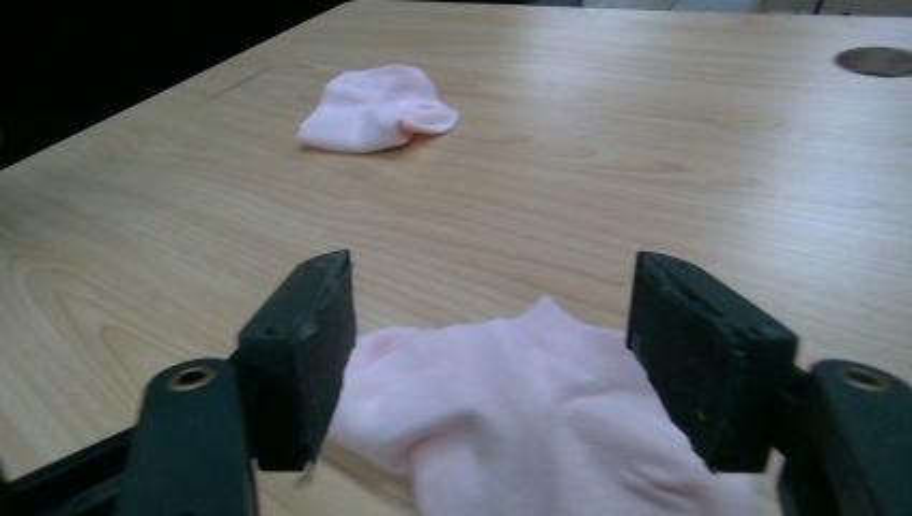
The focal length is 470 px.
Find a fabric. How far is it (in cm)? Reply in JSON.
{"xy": [381, 106], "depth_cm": 31.5}
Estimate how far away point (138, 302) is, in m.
0.232
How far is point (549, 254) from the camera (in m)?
0.216
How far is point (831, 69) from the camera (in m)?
0.304
